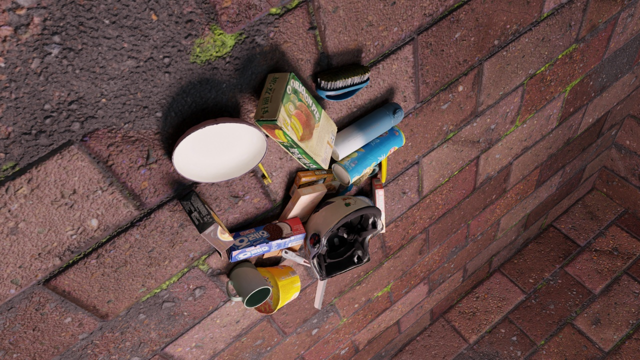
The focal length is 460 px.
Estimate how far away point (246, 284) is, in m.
1.228
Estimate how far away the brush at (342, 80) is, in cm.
104.0
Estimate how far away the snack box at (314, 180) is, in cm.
123.8
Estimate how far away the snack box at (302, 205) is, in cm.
122.8
